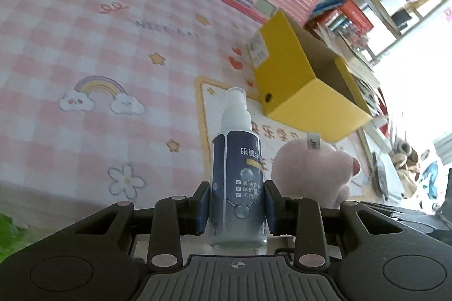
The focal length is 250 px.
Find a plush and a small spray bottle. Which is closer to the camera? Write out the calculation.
Plush: pixel (320, 173), depth ≈ 20.0 cm
Small spray bottle: pixel (237, 199), depth ≈ 12.5 cm
Compare the depths: 12.5 < 20.0
Closer: small spray bottle
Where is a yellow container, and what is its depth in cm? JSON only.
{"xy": [308, 90], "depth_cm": 40.2}
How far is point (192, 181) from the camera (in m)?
0.283
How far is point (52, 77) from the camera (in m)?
0.224
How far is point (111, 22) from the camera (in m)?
0.327
